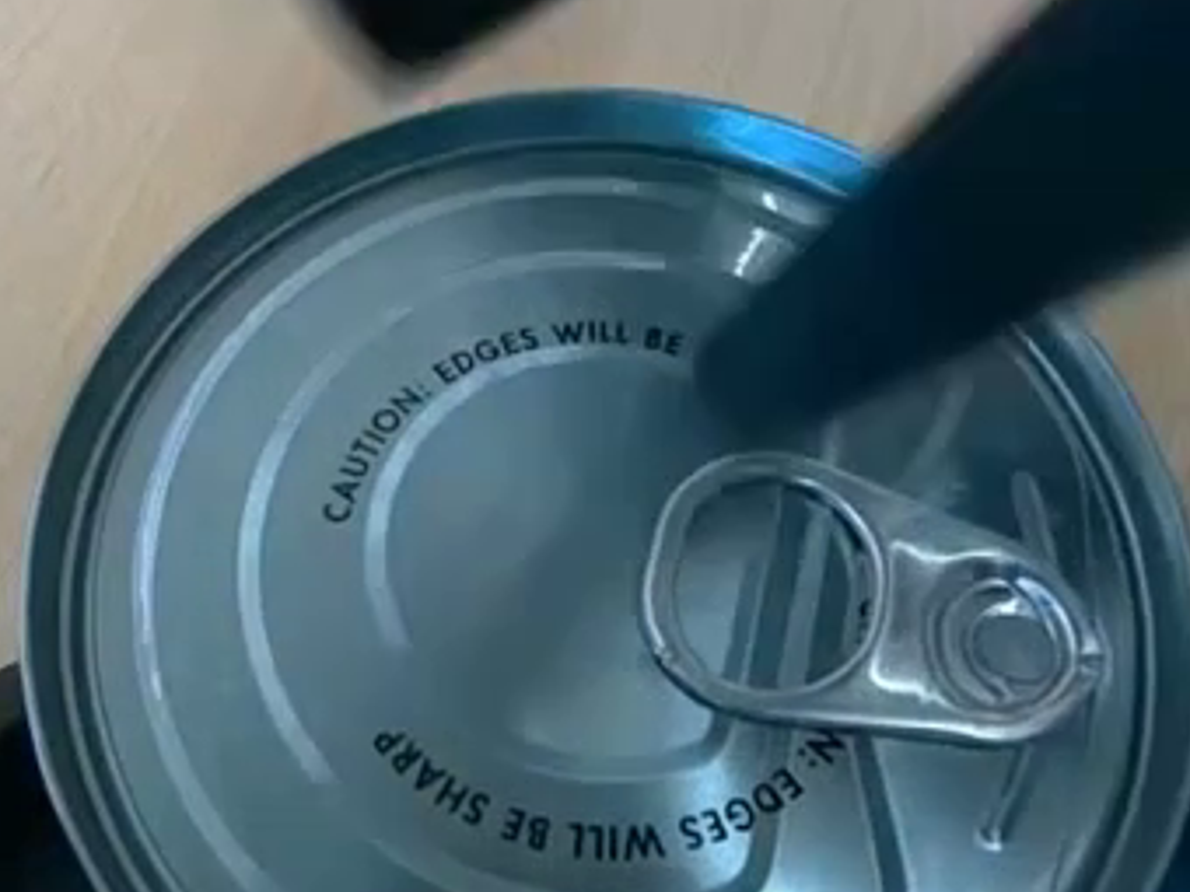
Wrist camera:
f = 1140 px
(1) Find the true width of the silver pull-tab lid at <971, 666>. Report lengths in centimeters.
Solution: about 1.6 centimeters
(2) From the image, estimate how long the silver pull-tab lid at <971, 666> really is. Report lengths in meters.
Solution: about 0.031 meters
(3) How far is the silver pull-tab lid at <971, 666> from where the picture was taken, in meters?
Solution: about 0.075 meters
